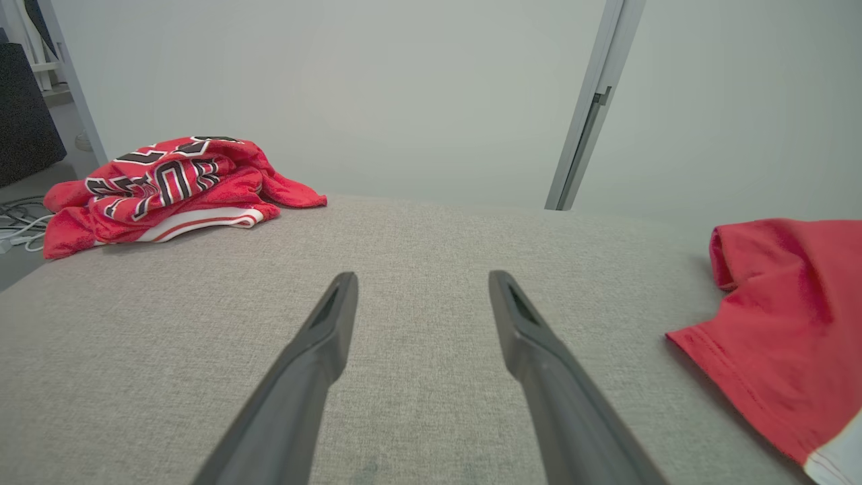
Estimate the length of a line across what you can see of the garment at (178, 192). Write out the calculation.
Physical size ~ 8.6 cm
Edges: (170, 140), (185, 231)
Apparent size = sqrt((185 - 170)**2 + (231 - 140)**2) = 92 px
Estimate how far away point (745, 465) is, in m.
0.163
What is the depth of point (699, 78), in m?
0.593
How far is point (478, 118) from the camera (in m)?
0.627
